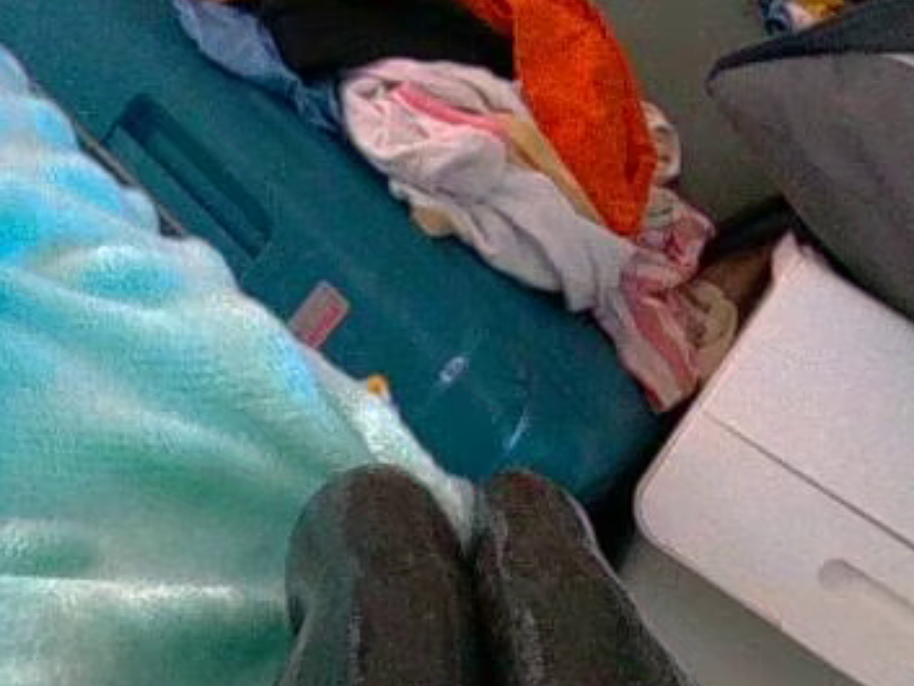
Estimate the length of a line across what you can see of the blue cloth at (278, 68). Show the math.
True size ≈ 13.1 cm
Edges: (175, 2), (337, 105)
Size in the image = √((337 − 175)² + (105 − 2)²) = 192 px
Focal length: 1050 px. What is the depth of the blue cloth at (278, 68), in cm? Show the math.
Distance = focal length × true size / size in the image = 1050 × 13.1 / 192 = 71.6 cm
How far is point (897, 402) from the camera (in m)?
0.64
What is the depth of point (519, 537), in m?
0.08
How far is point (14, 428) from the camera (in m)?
0.11
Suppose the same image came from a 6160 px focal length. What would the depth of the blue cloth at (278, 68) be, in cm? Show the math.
Distance = focal length × true size / size in the image = 6160 × 13.1 / 192 = 420.3 cm
